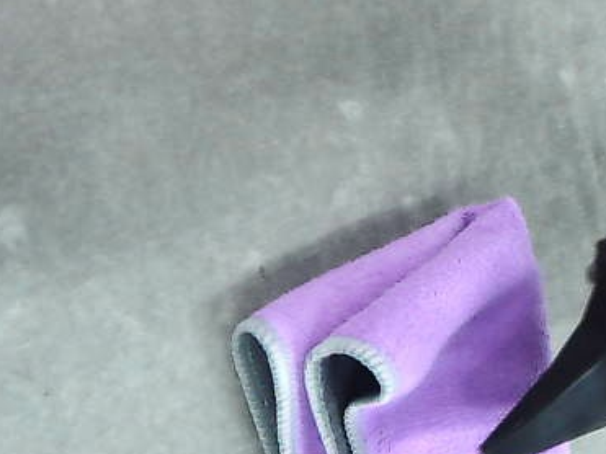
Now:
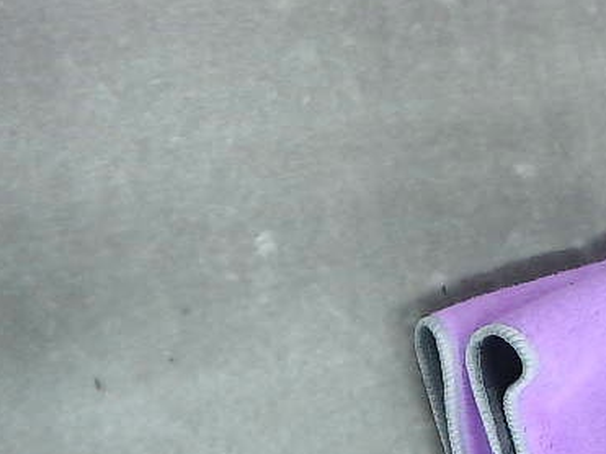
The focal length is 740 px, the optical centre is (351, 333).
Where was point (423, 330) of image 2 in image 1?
[246, 337]
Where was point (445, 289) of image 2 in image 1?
[263, 271]
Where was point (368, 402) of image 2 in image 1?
[176, 431]
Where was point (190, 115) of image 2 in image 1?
out of view
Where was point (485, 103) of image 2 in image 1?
[302, 15]
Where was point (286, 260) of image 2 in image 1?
[45, 250]
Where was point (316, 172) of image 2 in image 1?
[78, 113]
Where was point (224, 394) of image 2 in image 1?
out of view
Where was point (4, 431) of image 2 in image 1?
out of view
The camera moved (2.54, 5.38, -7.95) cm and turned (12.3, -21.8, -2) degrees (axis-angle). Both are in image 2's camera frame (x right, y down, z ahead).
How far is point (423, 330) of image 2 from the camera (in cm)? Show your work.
Same point in image 1: (246, 337)
Lens distortion: small
Without the rotation = (246, 337) rotated by (-12.3, 21.8, 2) degrees = (531, 503)
Disparity in y = 503 − 330 = 173 px
Pixels from centre = 503 − 333 = 170 px
Depth = (focal length × move down − pixels from centre × move ahead) ÷ disparity = (740 × 5.38 − 170 × (-7.95)) ÷ 173 = (3981.2 − (-1351.5)) ÷ 173 = 5332.7 ÷ 173 = 30.8 cm
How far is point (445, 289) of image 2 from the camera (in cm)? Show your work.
Same point in image 1: (263, 271)
Lens distortion: small
Without the rotation = (263, 271) rotated by (-12.3, 21.8, 2) degrees = (550, 435)
Disparity in y = 435 − 289 = 146 px
Pixels from centre = 435 − 333 = 102 px
Depth = (focal length × move down − pixels from centre × move ahead) ÷ disparity = (740 × 5.38 − 102 × (-7.95)) ÷ 146 = (3981.2 − (-810.9)) ÷ 146 = 4792.1 ÷ 146 = 32.8 cm
